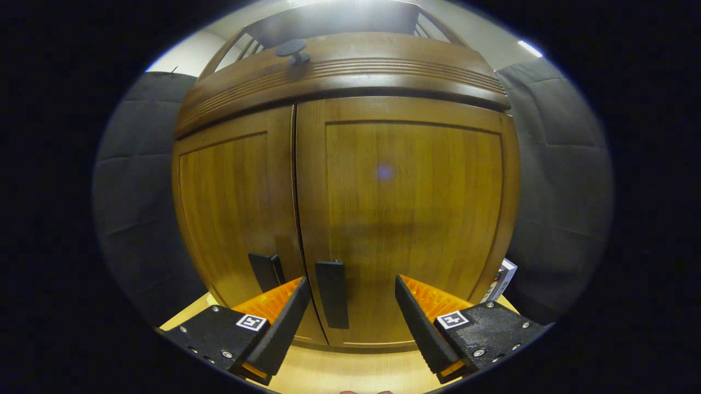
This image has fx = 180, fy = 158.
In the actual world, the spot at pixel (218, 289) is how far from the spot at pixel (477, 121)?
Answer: Straight line: 52.8cm.
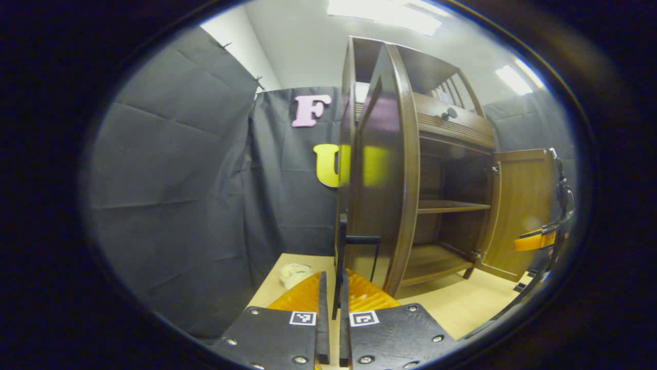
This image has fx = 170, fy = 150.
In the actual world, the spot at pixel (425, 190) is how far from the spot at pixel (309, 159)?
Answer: Straight line: 80.4cm.
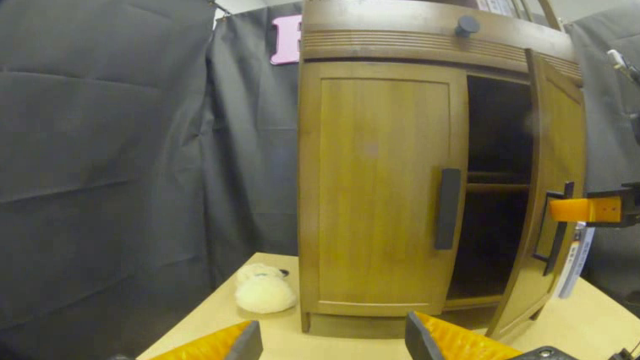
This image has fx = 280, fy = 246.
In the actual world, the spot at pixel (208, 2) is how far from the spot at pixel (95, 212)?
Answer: Straight line: 134.5cm.
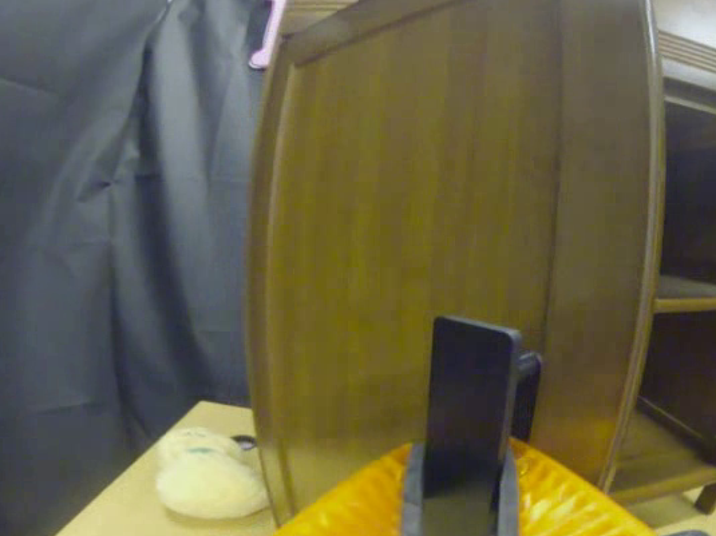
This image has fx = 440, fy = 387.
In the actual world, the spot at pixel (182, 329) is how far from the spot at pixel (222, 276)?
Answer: Straight line: 17.9cm.
